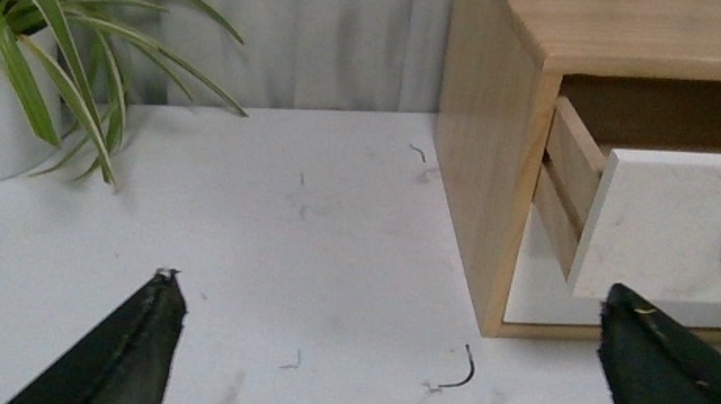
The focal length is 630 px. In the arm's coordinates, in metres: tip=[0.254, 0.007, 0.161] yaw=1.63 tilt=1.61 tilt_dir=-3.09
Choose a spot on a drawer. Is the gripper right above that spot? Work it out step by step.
Drawer: pixel (677, 232)
Spot straight below the gripper: below the picture
Gap right in the picture ≈ 0.152 m
Gap up in the picture ≈ 0.144 m
Picture right, in the arm's axes = (cos(yaw), sin(yaw)) = (cos(1.63), sin(1.63)) = (-0.059, 0.998)
Picture up, in the arm's axes = (-sin(yaw), cos(yaw)) = (-0.998, -0.059)
Move = gap right * picture right + gap up * picture up = 0.152 * (-0.059, 0.998) + 0.144 * (-0.998, -0.059) = (-0.153, 0.143) m
New position = tip + move = (0.254, 0.007) + (-0.153, 0.143) = (0.101, 0.150) m
Length of the move = sqrt((-0.153)^2 + 0.143^2) = 0.209 m
Lined up (within 0.02 m)? 0.209 >= 0.02, so no
